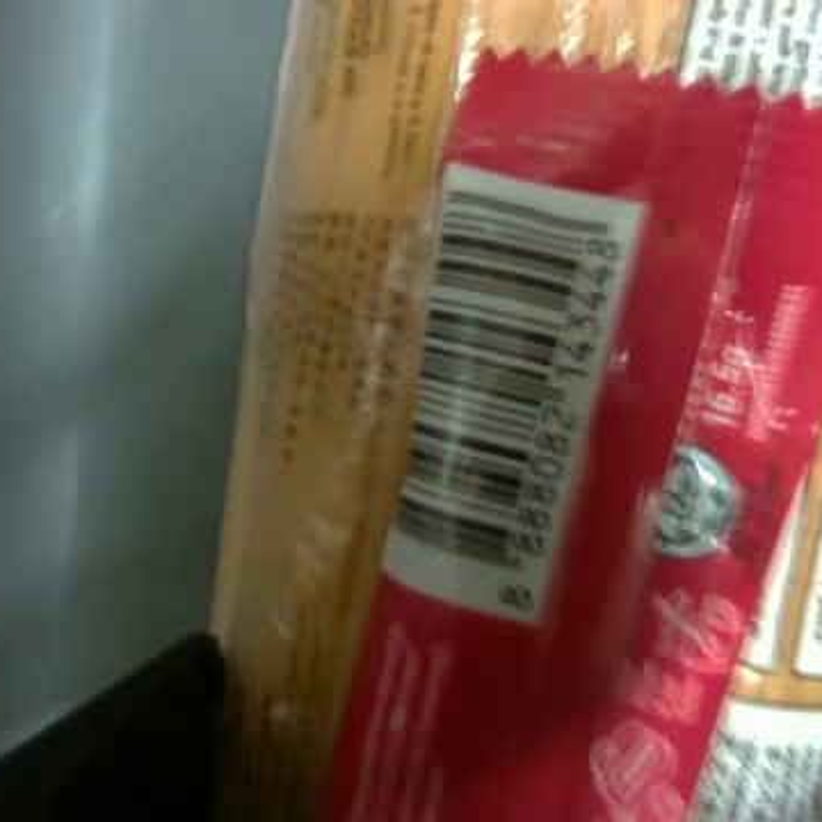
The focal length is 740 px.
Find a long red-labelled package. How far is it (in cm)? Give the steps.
Position in the image: (590, 224)
Endpoints: (488, 775), (616, 72)
Size in pixels = √((616 - 488)² + (775 - 72)²) = 715 px
True size ≈ 5.4 cm
Depth = focal length · true size / size in pixels = 740 · 5.4 / 715 = 5.6 cm
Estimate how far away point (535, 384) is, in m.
0.06
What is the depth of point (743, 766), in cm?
6.2
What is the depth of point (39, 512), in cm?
10.3
